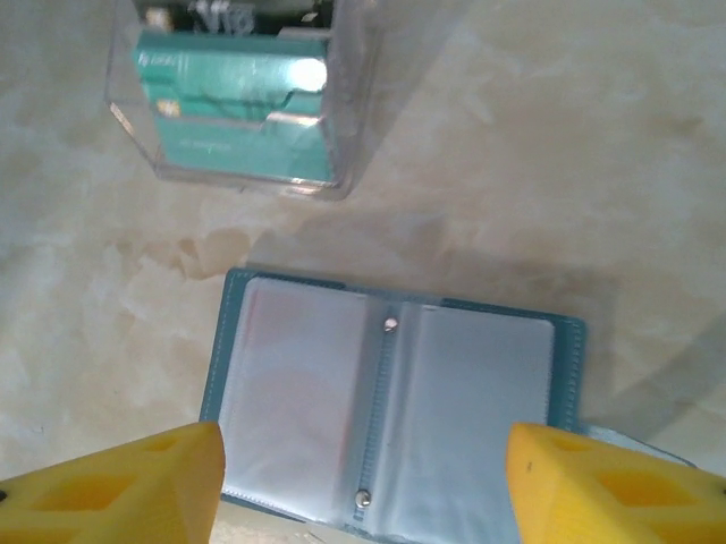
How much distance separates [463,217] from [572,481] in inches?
5.74

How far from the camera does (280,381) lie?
194 millimetres

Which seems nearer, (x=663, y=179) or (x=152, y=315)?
(x=663, y=179)

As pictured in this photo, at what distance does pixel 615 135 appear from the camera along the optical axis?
0.632 feet

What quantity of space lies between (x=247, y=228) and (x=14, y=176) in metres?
0.15

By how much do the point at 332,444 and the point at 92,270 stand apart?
0.16m

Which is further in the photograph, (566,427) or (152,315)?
(152,315)

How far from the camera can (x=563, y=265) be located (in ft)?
0.62

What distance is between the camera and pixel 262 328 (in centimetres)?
20.0

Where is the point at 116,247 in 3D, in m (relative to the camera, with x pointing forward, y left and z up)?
(0.234, 0.130, 0.015)

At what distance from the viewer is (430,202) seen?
0.669 ft

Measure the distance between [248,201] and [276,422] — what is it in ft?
0.35

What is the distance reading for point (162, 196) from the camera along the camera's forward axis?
23.3cm

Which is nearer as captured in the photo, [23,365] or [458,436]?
[458,436]

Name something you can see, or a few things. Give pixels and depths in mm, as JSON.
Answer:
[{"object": "box", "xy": [238, 102], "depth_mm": 190}, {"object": "card holder", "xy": [391, 408], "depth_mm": 184}]

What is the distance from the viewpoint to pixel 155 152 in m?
0.24

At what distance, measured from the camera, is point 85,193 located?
243 millimetres

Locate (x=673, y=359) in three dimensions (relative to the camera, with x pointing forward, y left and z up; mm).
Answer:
(175, -123, -33)
